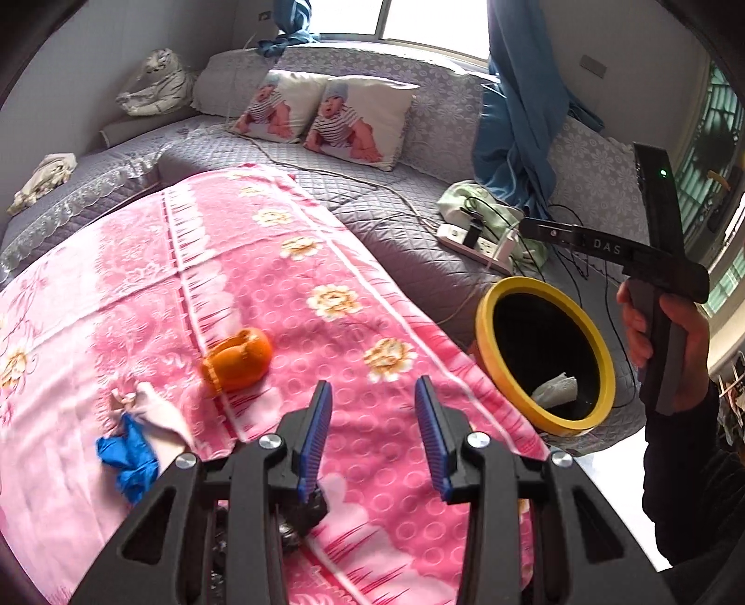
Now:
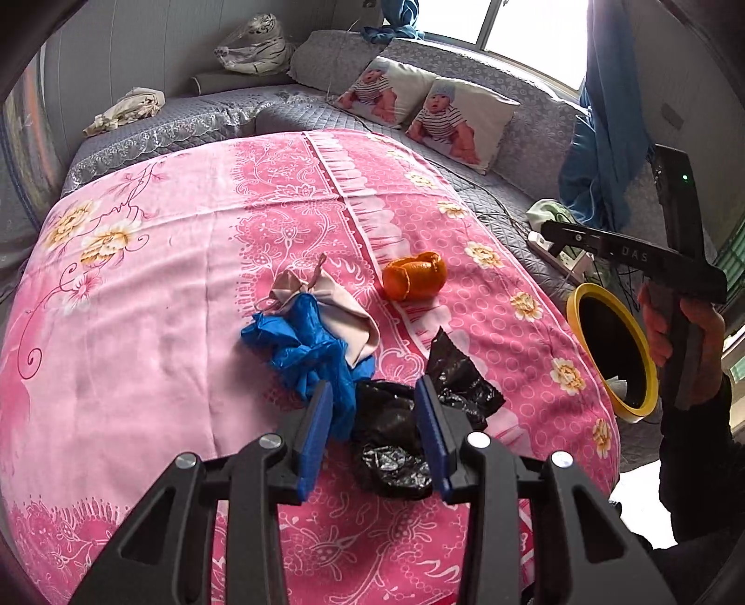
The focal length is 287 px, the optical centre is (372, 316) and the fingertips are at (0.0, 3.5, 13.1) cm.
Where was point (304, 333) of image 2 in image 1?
[131, 456]
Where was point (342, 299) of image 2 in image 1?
[156, 415]
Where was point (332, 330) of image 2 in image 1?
[152, 448]
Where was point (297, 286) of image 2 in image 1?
[122, 406]
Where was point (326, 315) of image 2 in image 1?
[147, 433]
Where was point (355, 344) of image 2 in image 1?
[166, 463]
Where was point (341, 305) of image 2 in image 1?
[153, 422]
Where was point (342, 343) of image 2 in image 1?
[150, 467]
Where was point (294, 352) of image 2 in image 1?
[124, 477]
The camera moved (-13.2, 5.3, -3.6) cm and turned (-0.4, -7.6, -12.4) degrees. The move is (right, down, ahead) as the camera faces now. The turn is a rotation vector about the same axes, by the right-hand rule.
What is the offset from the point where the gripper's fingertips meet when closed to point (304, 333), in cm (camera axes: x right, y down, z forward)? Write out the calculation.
In image 1: (131, 456)
Lens distortion: too large to triangulate
Estimated depth ≈ 19.7 cm
Right of the camera = (x − centre x) × depth ÷ focal length = (304 − 372) × 19.7 ÷ 287 = -4.7 cm
Down from the camera = (y − centre y) × depth ÷ focal length = (333 − 316) × 19.7 ÷ 287 = 1.2 cm
From the fingertips = (right, down, depth) − fingertips = (-4.7, 1.2, 19.7) − (0.0, 3.5, 13.1) = (-4.7, -2.3, 6.6) cm
Would closing now pinch that exact spot? no
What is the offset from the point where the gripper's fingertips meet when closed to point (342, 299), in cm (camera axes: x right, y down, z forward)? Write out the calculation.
In image 1: (156, 415)
Lens distortion: too large to triangulate
Estimated depth ≈ 22.0 cm
Right of the camera = (x − centre x) × depth ÷ focal length = (342 − 372) × 22.0 ÷ 287 = -2.3 cm
Down from the camera = (y − centre y) × depth ÷ focal length = (299 − 316) × 22.0 ÷ 287 = -1.3 cm
From the fingertips = (right, down, depth) − fingertips = (-2.3, -1.3, 22.0) − (0.0, 3.5, 13.1) = (-2.3, -4.8, 8.9) cm
Would closing now pinch that exact spot? no
